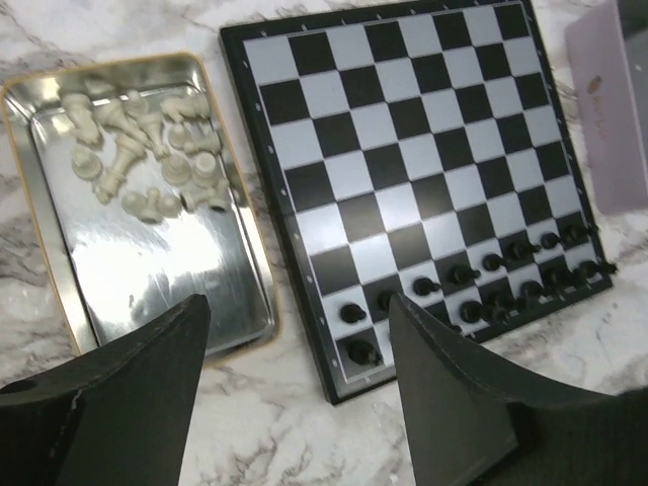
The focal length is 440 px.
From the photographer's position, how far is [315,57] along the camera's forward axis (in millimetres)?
330

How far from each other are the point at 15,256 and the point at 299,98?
0.718 feet

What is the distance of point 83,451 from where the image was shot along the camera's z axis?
0.066 meters

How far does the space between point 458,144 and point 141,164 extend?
0.802 ft

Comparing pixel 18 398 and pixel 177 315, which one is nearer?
pixel 18 398

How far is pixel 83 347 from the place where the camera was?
0.903 feet

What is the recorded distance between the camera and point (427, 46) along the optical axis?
0.359m

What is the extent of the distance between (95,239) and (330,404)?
0.199 metres

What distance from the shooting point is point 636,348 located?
422mm

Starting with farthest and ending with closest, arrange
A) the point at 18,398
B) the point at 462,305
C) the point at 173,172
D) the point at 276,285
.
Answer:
the point at 462,305, the point at 276,285, the point at 173,172, the point at 18,398

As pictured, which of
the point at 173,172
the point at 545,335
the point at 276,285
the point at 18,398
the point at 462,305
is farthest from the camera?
the point at 545,335

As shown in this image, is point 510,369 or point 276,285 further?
point 276,285

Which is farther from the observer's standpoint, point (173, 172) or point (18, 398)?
point (173, 172)

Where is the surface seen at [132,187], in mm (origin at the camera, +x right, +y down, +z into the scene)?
(-131, -38, 298)

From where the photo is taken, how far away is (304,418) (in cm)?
32.4

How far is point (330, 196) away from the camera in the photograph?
325 mm

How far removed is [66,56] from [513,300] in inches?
14.94

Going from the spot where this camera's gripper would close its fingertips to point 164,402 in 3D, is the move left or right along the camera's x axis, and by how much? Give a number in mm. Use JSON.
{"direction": "left", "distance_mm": 28}

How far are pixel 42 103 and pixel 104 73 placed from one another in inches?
2.00

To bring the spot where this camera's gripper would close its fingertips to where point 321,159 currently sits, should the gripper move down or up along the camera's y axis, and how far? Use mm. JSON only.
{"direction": "up", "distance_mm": 82}

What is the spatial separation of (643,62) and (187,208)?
47.3 cm

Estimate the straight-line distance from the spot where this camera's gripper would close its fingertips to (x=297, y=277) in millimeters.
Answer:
167

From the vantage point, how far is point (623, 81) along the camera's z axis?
0.379m

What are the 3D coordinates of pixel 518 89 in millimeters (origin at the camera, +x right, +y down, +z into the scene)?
(170, -133, 383)

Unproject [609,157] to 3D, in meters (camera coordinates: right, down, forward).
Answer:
(0.261, -0.078, 0.402)

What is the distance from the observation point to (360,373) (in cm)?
32.2

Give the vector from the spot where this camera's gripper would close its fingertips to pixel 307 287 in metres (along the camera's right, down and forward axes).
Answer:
(-0.003, 0.011, 0.167)
